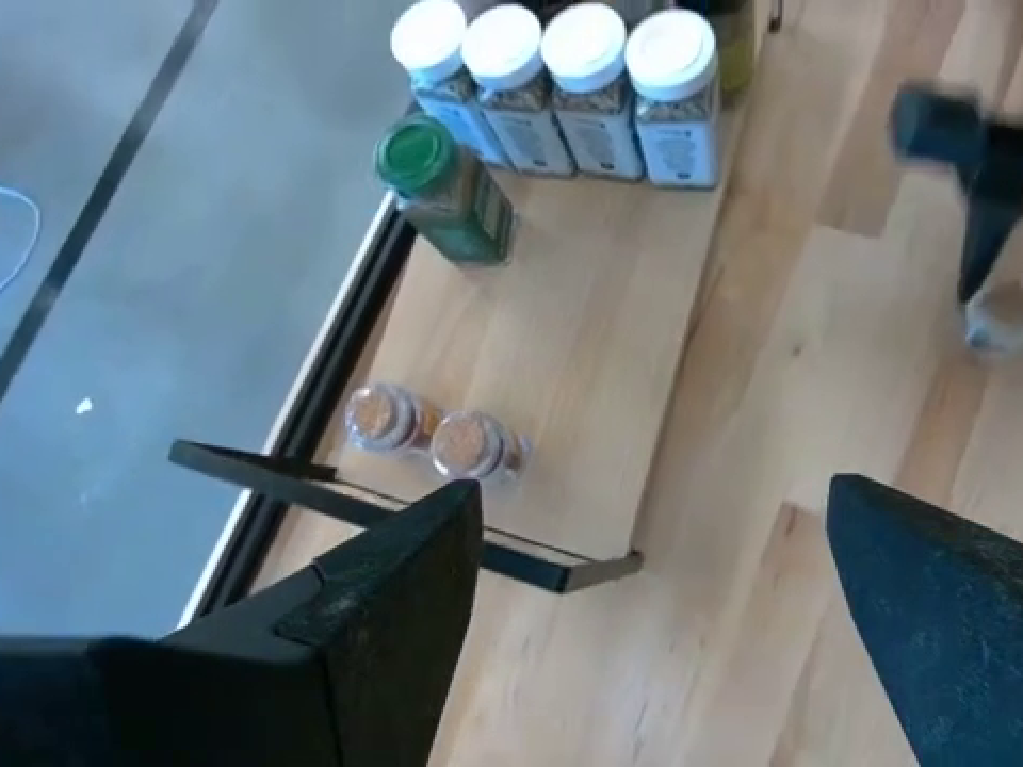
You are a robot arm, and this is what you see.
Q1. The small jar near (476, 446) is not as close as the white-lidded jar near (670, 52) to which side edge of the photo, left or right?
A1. right

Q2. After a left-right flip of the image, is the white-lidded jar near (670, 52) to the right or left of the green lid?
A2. left

